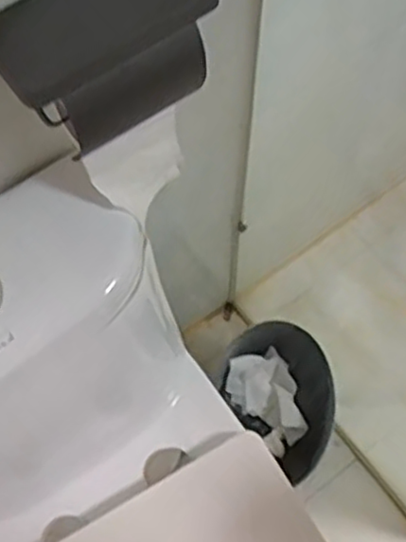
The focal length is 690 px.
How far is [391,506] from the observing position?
1126 mm

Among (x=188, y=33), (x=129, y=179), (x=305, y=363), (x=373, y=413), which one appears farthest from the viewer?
(x=373, y=413)

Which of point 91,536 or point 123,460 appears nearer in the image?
point 91,536

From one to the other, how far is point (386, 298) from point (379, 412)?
20.7 centimetres

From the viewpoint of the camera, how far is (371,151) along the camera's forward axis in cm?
133.3

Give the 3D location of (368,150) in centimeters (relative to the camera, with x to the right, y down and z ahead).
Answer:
(31.7, -23.2, 133.2)

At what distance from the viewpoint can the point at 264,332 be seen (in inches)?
42.01

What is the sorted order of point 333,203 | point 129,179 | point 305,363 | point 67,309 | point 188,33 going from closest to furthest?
point 188,33 < point 129,179 < point 67,309 < point 305,363 < point 333,203

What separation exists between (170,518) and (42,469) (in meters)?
0.175

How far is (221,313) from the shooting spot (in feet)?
4.217

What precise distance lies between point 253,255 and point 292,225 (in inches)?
4.15

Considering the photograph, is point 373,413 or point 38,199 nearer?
point 38,199

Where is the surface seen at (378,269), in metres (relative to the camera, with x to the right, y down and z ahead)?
(0.325, -0.003, 1.307)

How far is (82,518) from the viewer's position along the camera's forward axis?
81.4 centimetres

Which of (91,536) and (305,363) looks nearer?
(91,536)

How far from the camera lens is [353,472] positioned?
1.146 m

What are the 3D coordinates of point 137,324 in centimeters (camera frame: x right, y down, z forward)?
(-7.7, 6.2, 80.7)

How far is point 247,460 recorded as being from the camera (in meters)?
0.798

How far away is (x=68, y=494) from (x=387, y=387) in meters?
0.598

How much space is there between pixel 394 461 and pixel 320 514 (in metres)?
0.149

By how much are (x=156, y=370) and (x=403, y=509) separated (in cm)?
52.6

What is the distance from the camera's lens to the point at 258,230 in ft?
4.342

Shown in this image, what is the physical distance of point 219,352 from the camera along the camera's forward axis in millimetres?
1287
